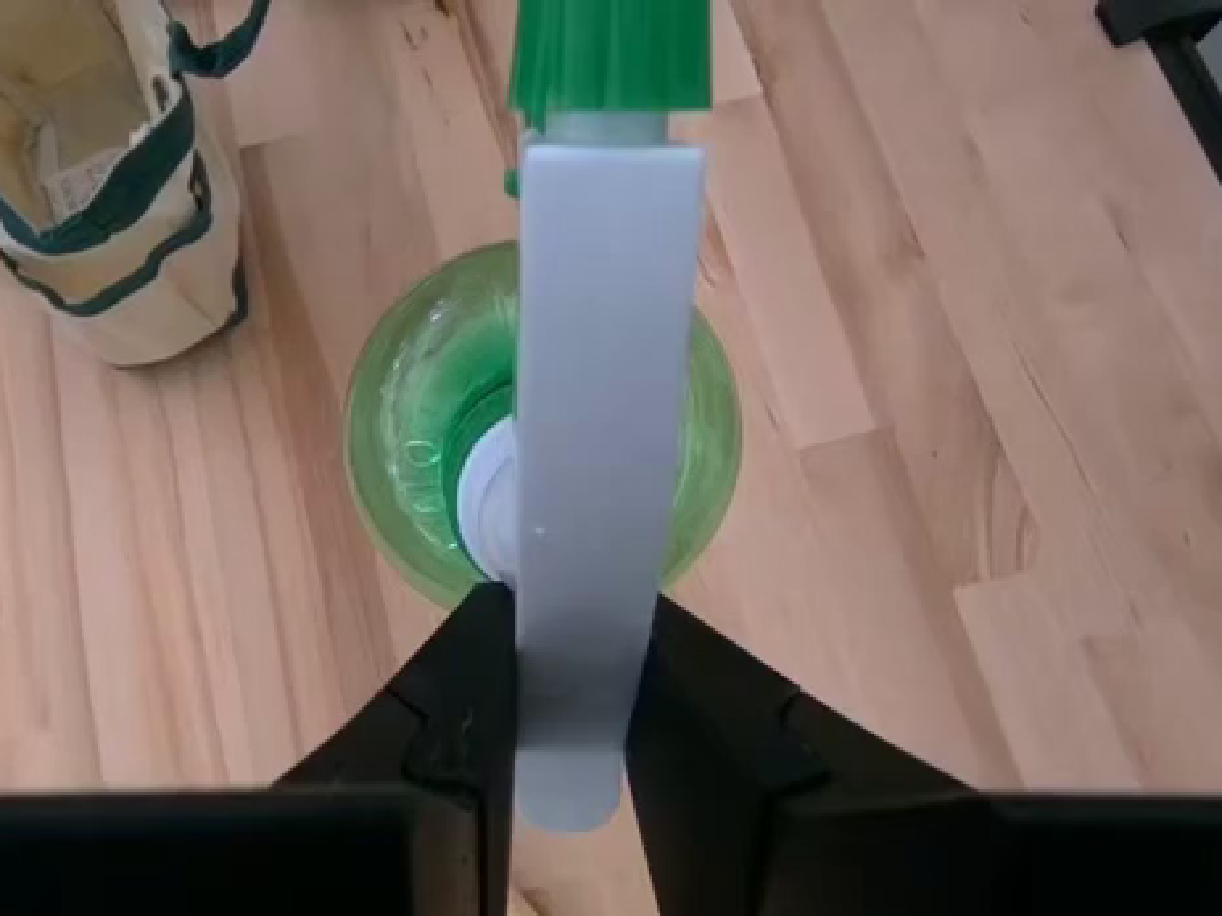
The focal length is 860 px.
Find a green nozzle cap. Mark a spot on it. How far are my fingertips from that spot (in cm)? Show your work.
Where the fingertips would meet: pixel (569, 632), depth: about 11.0 cm
Green nozzle cap: pixel (616, 54), depth: about 6.4 cm
Forward = object depth - fingertip depth = 6.4 - 11.0 = -4.6 cm
Right of the fingertips: about -0.1 cm
Down from the fingertips: about -5.1 cm
Total distance = sqrt(forward^2 + right^2 + down^2) = sqrt((-4.6)^2 + (-0.1)^2 + (-5.1)^2) = 6.9 cm
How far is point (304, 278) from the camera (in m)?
0.440
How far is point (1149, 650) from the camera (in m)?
0.369
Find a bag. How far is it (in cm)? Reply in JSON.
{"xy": [11, 104], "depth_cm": 44.0}
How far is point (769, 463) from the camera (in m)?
0.400
